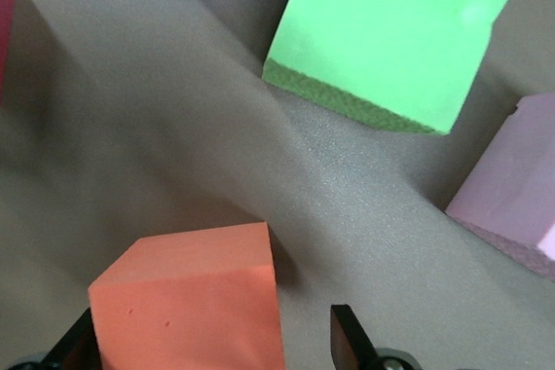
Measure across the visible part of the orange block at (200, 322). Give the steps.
Physical size ≈ 5.8 cm
Edge pixels: (96, 335), (279, 313)
Size in the image = √((279 − 96)² + (335 − 313)²) = 184 px
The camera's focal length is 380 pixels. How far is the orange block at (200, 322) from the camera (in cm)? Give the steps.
Depth = focal length × physical size / size in the image = 380 × 5.8 / 184 = 12.0 cm
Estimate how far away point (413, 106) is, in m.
0.11
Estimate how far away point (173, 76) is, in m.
0.17
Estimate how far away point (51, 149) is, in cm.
17.5
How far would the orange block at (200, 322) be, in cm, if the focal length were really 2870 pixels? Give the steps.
Depth = focal length × physical size / size in the image = 2870 × 5.8 / 184 = 90.5 cm
